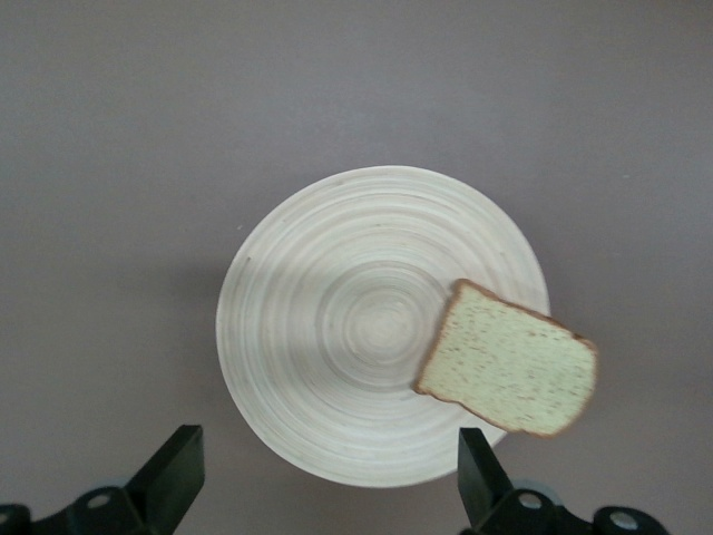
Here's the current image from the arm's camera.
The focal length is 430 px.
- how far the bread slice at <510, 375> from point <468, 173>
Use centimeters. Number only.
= 19.0
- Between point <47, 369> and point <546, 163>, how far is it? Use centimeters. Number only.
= 52.1
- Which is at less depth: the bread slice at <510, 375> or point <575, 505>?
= bread slice at <510, 375>
